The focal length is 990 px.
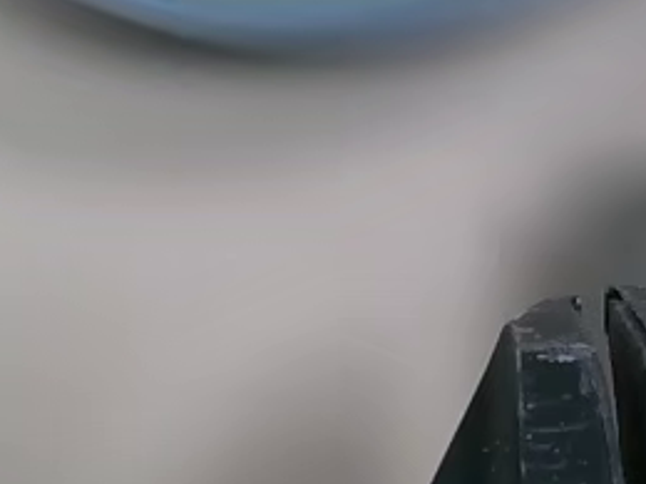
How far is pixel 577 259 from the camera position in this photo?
0.185 m

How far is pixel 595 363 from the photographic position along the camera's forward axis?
0.250 feet

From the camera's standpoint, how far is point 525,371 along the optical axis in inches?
3.01

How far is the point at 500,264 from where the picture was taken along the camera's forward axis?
18.9 centimetres

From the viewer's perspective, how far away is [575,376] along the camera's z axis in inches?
2.95

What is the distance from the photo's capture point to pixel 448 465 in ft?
0.236

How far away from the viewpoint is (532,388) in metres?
0.074

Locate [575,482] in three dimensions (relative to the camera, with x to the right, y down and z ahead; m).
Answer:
(0.017, 0.017, 0.066)

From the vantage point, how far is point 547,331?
0.082 meters

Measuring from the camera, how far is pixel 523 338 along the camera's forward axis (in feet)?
0.265
